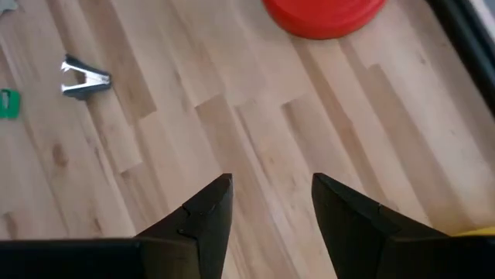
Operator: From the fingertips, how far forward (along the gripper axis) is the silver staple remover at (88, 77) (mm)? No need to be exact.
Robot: 216 mm
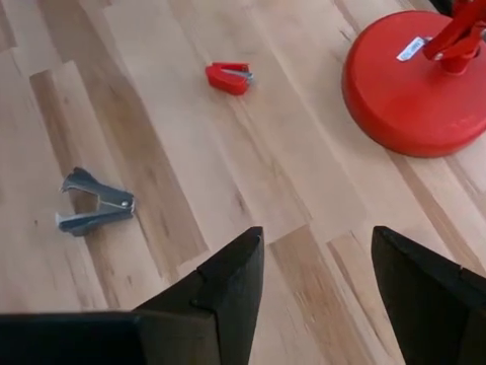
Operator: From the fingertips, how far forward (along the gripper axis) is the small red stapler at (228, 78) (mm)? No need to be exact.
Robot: 222 mm
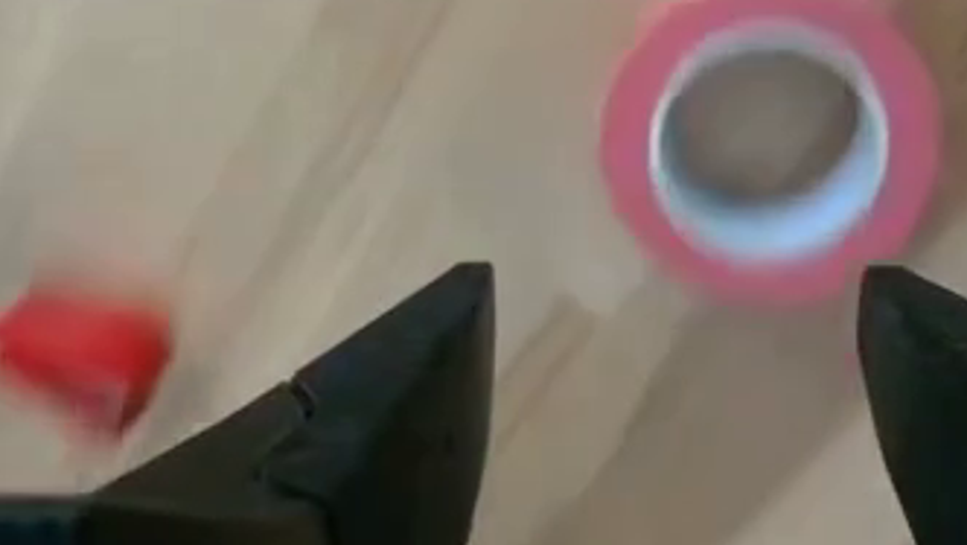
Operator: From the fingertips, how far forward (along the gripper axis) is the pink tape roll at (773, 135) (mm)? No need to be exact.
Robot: 88 mm
